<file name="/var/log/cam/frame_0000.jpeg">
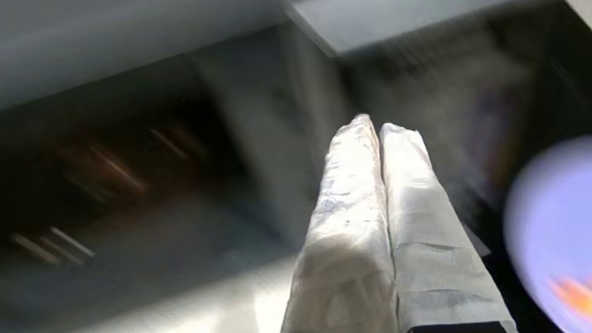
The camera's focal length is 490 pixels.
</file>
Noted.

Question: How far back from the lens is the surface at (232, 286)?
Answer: ~414 mm.

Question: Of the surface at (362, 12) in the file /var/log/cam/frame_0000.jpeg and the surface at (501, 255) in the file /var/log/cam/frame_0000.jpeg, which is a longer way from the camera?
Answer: The surface at (501, 255) in the file /var/log/cam/frame_0000.jpeg.

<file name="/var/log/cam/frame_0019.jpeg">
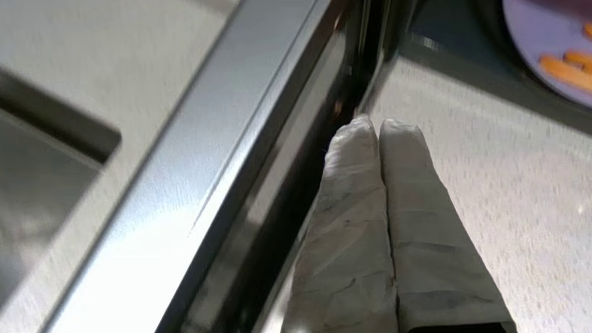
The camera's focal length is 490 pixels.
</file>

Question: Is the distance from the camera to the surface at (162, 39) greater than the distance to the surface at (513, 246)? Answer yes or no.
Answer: Yes.

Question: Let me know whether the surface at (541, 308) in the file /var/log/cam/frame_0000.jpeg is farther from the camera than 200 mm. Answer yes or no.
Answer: Yes.

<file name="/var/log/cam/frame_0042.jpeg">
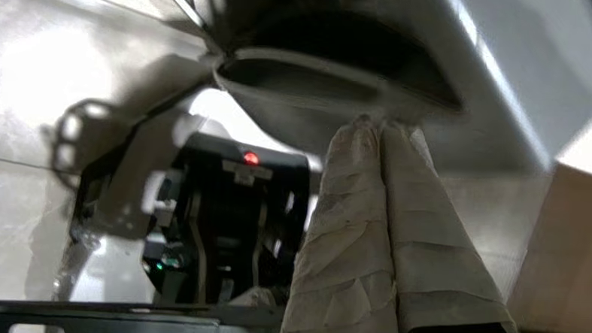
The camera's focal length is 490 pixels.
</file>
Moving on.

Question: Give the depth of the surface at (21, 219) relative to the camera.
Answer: ~1112 mm.

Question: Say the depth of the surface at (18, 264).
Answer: ~1138 mm.

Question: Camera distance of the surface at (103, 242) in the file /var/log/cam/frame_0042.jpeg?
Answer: ~942 mm.

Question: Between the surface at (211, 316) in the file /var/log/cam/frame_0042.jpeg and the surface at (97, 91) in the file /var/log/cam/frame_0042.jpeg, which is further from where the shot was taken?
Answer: The surface at (97, 91) in the file /var/log/cam/frame_0042.jpeg.

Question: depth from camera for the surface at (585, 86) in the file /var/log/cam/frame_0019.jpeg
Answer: ~374 mm.

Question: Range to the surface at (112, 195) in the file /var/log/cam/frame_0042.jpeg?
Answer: ~929 mm.

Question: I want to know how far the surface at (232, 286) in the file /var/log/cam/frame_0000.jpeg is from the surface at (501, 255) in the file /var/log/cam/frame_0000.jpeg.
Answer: ~230 mm.

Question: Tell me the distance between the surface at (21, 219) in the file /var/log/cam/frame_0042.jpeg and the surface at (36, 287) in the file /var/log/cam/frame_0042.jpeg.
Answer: ~170 mm.

